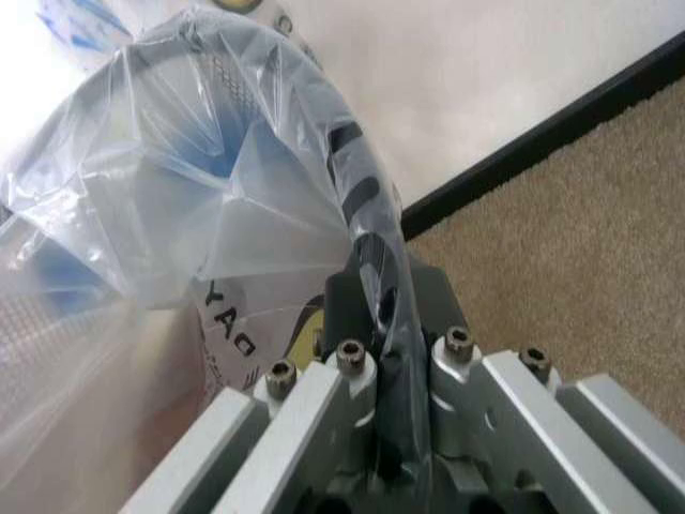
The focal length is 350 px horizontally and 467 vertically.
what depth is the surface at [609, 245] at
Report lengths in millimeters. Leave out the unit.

402

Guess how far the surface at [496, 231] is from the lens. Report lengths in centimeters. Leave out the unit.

48.9

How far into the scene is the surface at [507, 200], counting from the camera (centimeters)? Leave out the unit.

48.9

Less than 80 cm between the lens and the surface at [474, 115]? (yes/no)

Yes.

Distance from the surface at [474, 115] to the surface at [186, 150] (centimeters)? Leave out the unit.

37.5

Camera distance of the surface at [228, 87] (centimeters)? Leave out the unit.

13.8

